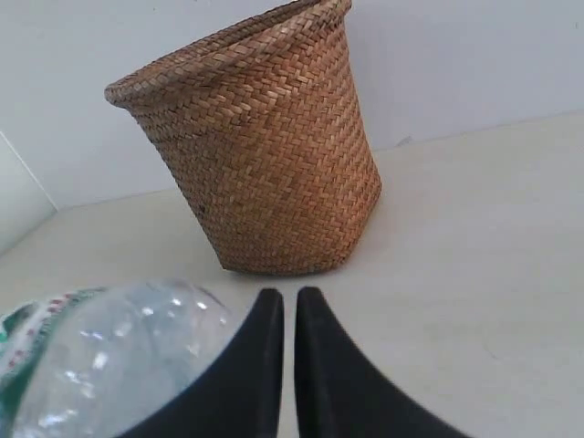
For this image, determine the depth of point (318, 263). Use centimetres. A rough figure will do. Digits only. 44
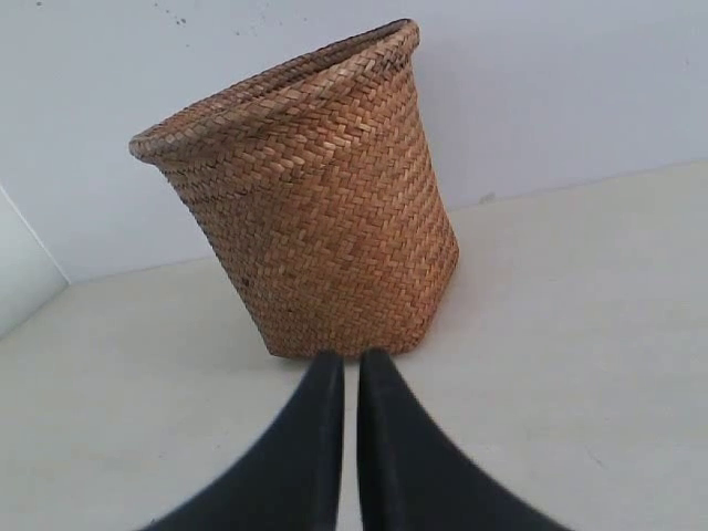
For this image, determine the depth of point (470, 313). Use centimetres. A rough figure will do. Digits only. 46
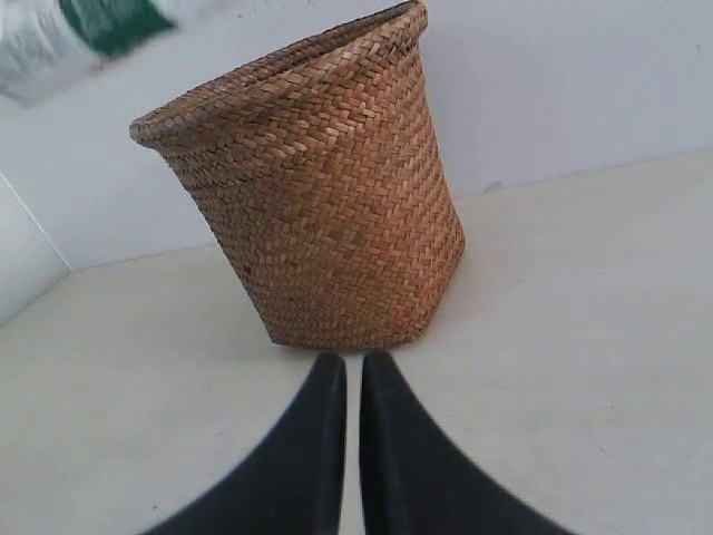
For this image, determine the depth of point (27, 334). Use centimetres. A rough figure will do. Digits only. 86
